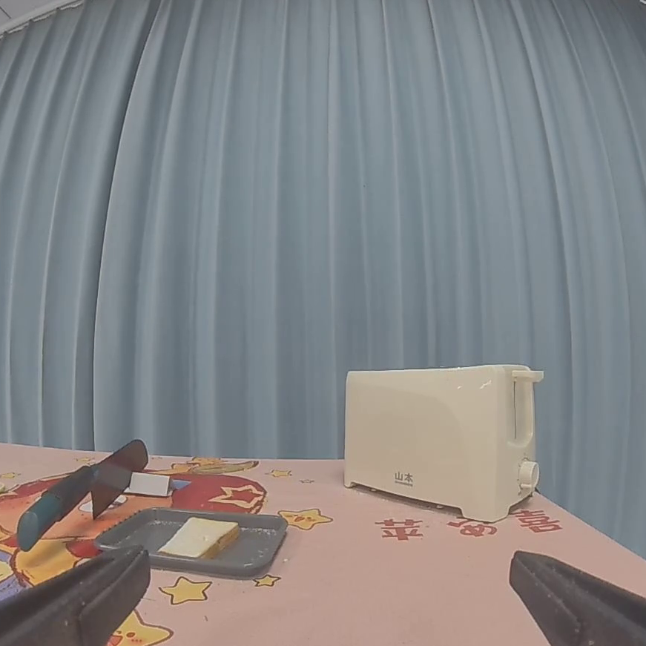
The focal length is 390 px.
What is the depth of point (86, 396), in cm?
122.1
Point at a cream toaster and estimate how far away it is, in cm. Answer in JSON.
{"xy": [424, 435], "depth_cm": 42.0}
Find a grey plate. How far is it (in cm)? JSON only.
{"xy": [246, 558], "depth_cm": 29.4}
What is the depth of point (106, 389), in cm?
119.9
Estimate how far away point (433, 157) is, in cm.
119.9
